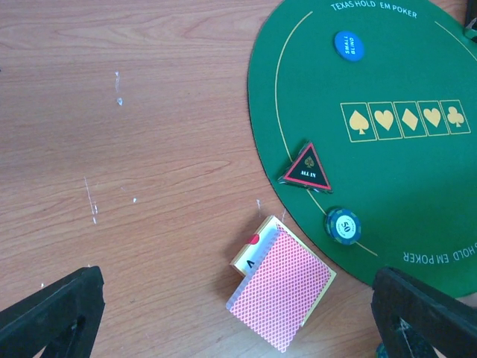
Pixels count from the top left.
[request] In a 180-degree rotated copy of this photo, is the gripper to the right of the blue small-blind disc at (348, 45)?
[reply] Yes.
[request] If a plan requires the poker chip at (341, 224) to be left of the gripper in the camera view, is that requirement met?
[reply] No.
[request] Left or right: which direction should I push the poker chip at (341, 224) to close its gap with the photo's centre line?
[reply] Left.
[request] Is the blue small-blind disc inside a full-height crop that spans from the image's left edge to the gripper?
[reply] No.
